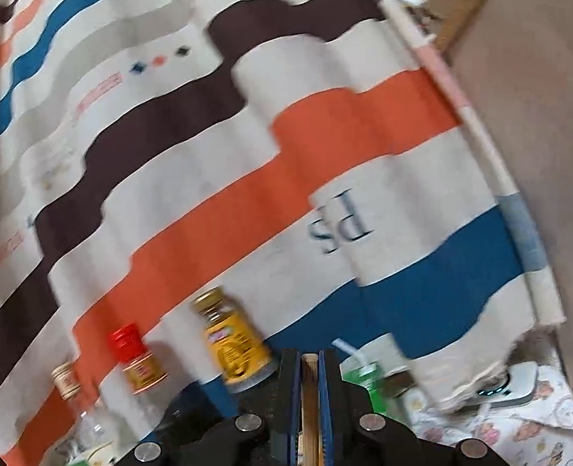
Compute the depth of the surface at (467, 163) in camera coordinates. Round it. 24 cm
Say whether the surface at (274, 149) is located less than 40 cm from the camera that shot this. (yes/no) yes
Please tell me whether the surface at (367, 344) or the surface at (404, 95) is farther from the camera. the surface at (367, 344)
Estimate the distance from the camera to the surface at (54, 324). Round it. 34 cm
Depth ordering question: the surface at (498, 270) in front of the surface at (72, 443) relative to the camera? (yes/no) yes
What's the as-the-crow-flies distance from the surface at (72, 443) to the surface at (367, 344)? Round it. 45 cm
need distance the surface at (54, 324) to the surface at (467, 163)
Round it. 50 cm
